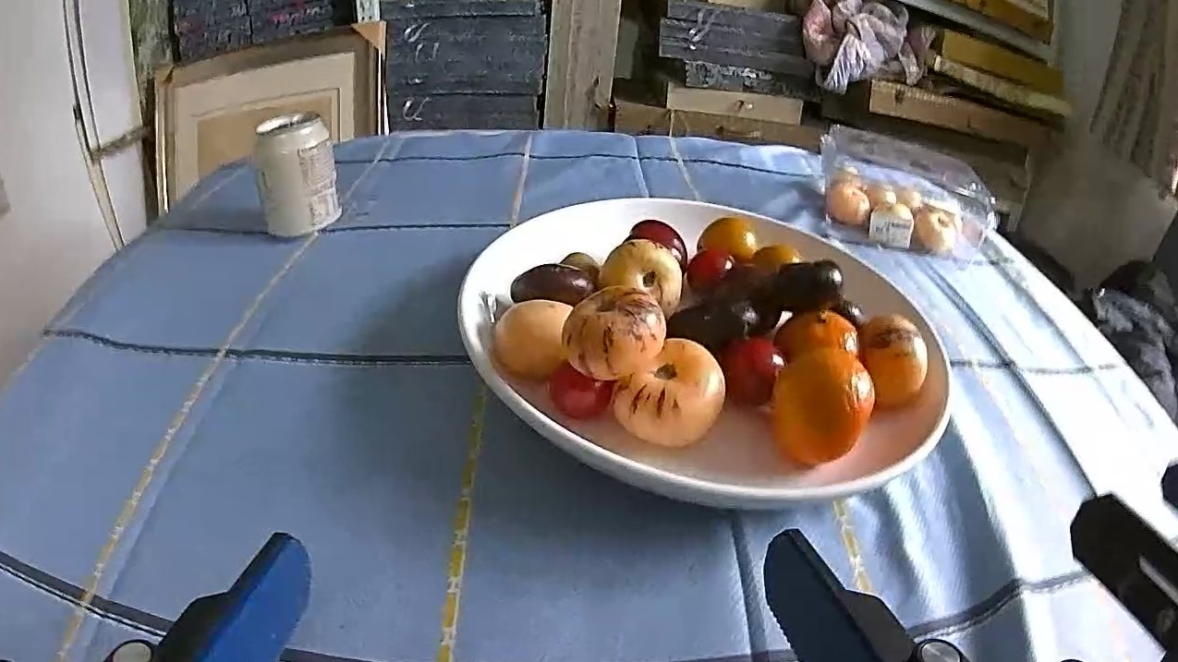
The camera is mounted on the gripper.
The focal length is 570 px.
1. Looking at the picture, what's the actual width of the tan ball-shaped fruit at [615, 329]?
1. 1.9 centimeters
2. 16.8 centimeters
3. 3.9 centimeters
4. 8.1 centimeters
3
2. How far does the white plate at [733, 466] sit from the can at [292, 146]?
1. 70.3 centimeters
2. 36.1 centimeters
2
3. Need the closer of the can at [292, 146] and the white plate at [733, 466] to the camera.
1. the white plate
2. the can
1
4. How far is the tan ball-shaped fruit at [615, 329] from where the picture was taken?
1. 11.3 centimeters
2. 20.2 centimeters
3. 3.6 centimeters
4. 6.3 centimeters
2
